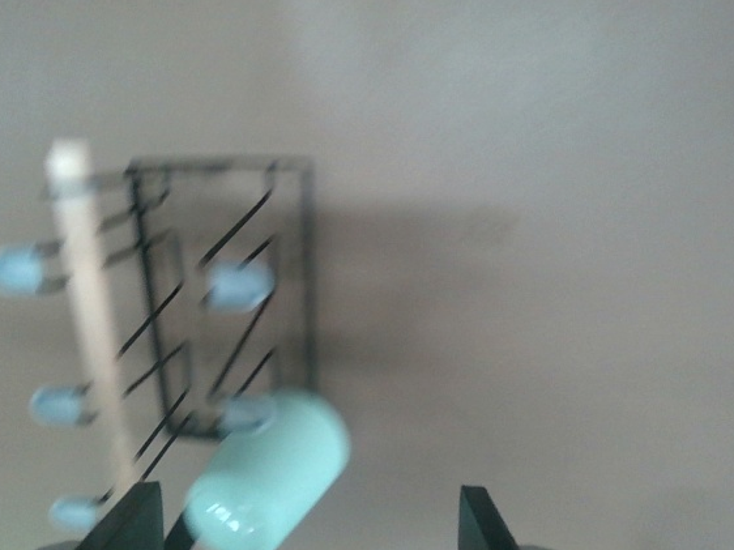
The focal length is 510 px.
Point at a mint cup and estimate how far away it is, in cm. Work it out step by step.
Pixel: (269, 476)
Edge pixels: (225, 439), (309, 512)
Span in the image = sqrt((309 - 225)^2 + (512 - 439)^2) = 111 px
True span ≈ 6.5 cm
Distance from the camera = focal length * true span / span in the image = 510 * 6.5 / 111 = 29.9 cm
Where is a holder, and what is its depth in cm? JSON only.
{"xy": [310, 258], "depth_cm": 37.4}
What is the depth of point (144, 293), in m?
0.395
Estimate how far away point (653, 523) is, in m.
0.414
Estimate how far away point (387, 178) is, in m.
0.349
